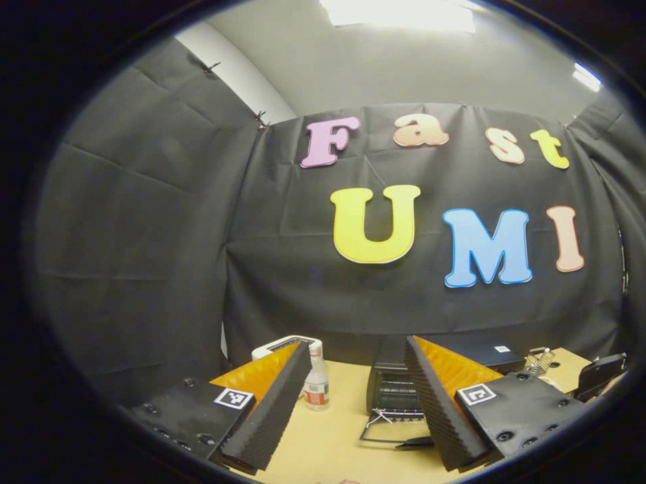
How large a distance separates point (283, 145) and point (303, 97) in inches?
68.93

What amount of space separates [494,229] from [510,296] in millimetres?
296

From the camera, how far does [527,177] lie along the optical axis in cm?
57.9

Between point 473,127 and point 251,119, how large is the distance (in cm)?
132.0

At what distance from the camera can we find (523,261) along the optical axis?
1.748ft

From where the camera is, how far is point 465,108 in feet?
2.49

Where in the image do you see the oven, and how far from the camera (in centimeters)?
[391,386], 36.5 centimeters

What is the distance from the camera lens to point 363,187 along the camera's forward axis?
85.3 centimetres

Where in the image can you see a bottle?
(316,383)

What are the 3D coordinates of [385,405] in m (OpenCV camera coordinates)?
(0.131, 0.450, 0.357)

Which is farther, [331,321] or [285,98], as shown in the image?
[285,98]

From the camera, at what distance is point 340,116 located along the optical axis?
1.04m

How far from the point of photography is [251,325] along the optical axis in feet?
2.90

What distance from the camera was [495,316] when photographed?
53.1 cm

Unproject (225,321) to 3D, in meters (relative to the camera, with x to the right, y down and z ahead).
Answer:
(-0.489, 0.430, 0.907)

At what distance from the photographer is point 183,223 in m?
0.73

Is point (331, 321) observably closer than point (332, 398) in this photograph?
No

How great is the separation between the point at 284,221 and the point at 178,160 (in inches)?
23.22

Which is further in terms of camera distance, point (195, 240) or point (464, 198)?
point (195, 240)
